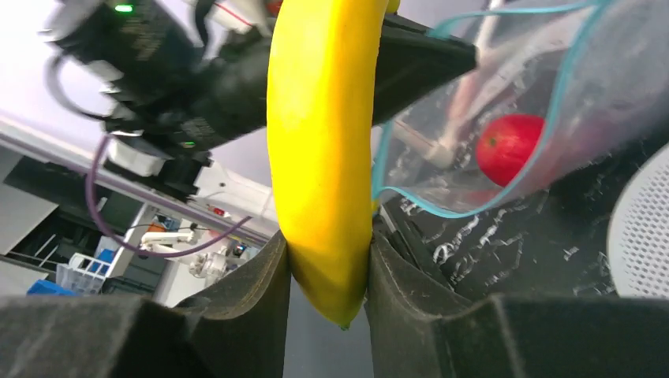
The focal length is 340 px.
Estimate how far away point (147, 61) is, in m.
0.186
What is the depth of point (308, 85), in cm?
10.6
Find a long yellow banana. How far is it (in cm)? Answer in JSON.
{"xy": [326, 35], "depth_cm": 10.3}
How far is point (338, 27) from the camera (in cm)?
10.3
